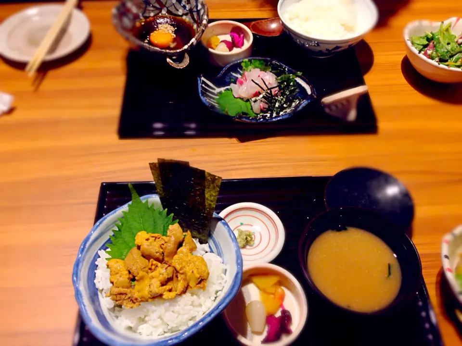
Work out how far the white rice bowl located at (160, 307) is from the camera's viewpoint. Answer: That's 41.8 centimeters.
So how far away from us is the black lacquer tray located at (189, 117) in this picture? Answer: The camera is 60.8 centimeters from the black lacquer tray located at (189, 117).
So which is larger, the sashimi plate located at (263, 94) or else the black lacquer tray located at (189, 117)? Answer: The black lacquer tray wins.
If I'm looking through this camera, how far away is the sashimi plate located at (263, 94)? Answer: The depth is 60.3 centimeters.
